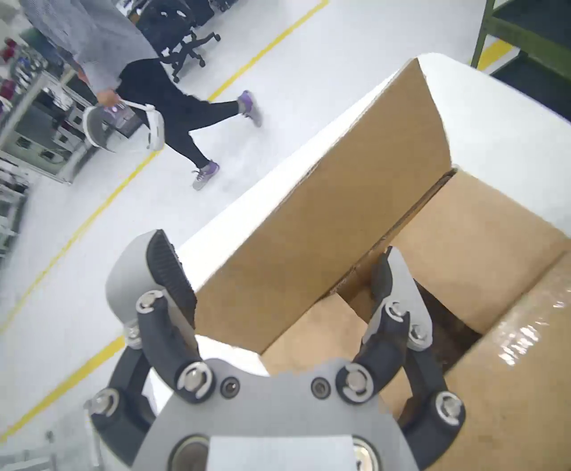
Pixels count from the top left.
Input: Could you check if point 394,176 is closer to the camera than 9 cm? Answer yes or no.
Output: No
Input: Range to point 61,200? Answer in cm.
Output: 261.4 cm
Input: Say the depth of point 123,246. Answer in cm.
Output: 172.7 cm
